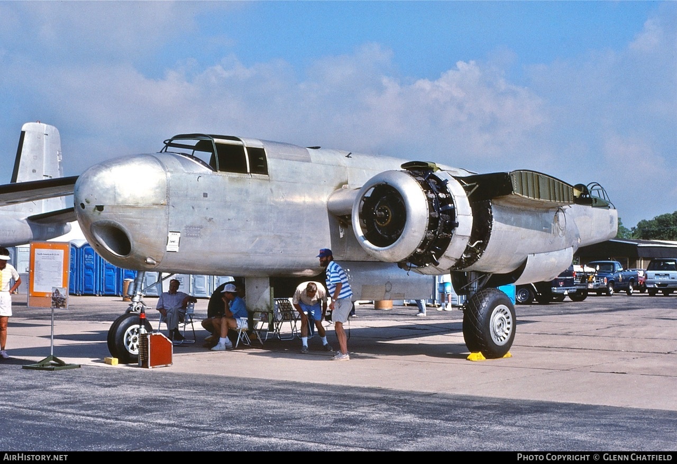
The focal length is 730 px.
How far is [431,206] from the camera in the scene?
11383 mm

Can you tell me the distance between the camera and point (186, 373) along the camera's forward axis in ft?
33.9

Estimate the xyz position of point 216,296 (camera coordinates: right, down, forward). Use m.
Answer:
(-2.67, 1.40, 16.03)

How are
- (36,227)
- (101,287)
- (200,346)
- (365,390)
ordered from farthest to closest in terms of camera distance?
(101,287) > (36,227) > (200,346) > (365,390)

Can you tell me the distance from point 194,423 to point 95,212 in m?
4.83

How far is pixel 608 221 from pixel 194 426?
10932mm

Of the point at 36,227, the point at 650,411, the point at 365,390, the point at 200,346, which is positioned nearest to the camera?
the point at 650,411

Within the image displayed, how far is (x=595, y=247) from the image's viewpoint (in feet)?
206

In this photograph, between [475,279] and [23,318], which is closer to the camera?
[475,279]

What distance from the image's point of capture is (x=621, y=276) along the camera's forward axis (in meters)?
41.9

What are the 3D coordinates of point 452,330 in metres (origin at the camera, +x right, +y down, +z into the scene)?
(2.79, 2.42, 17.88)

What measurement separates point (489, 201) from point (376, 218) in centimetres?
187

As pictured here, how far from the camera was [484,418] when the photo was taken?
688 cm

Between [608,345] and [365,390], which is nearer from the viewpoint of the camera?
[365,390]

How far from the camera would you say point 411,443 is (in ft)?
19.0

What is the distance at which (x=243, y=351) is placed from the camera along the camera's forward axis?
13.2 meters

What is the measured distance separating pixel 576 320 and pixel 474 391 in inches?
525

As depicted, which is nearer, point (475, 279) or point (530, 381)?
point (530, 381)

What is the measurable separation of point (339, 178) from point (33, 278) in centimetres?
528

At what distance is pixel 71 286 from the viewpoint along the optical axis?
121 ft

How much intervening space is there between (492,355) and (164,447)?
7.46 meters

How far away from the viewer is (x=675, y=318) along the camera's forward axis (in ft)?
71.7

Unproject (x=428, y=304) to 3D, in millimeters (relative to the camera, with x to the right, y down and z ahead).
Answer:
(3604, 2913, 29375)
